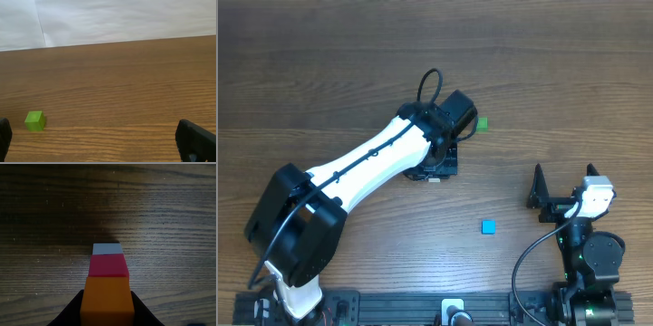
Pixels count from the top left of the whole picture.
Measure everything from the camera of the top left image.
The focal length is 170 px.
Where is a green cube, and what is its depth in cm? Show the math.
Position in the image: (35, 120)
Opposite edges: (34, 111), (34, 131)
Size in the image = 131 - 111 = 20 px
True size ≈ 3.6 cm
Distance from the camera = focal length × true size / size in the image = 170 × 3.6 / 20 = 30.6 cm
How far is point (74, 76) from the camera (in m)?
0.46
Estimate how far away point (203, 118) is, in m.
0.30
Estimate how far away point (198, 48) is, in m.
0.52
